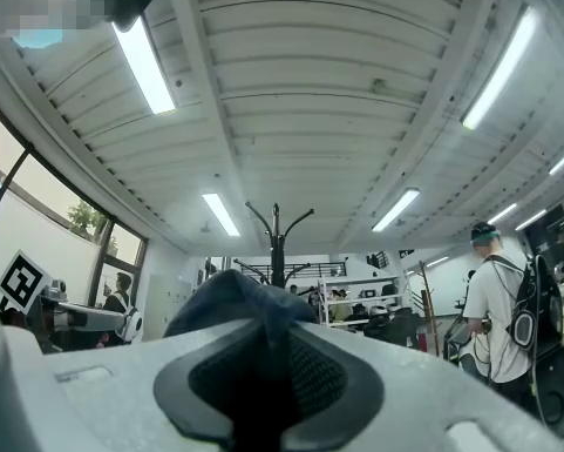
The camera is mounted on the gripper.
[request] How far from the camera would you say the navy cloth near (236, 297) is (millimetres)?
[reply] 113 millimetres
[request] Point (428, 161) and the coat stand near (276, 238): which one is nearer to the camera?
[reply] The coat stand near (276, 238)
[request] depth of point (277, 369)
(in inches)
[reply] 3.7 inches
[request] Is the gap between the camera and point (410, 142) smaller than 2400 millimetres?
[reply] Yes
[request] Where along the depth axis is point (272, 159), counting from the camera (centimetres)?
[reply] 188.5 centimetres
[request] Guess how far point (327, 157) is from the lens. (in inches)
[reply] 74.1 inches
